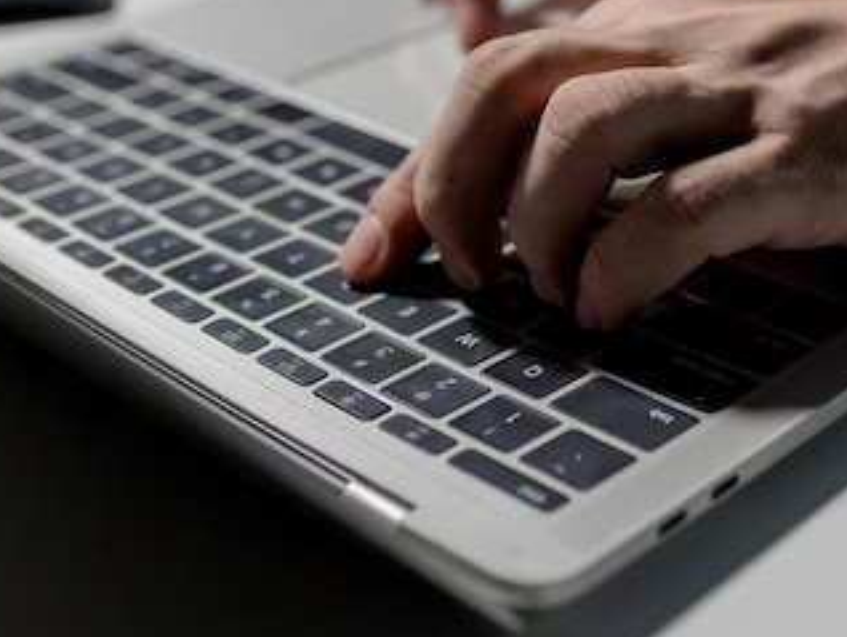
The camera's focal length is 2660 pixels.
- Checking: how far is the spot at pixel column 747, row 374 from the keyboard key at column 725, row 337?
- 1.0 cm
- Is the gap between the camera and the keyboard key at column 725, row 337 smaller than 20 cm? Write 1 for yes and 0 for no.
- 0
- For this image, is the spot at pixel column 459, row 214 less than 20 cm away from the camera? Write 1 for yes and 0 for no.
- 0
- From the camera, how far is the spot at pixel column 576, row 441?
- 40.2 cm
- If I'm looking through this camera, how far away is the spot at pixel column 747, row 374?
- 41.6 cm
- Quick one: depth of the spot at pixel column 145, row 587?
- 40.1 cm
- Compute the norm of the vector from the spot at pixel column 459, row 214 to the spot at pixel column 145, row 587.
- 8.0 cm
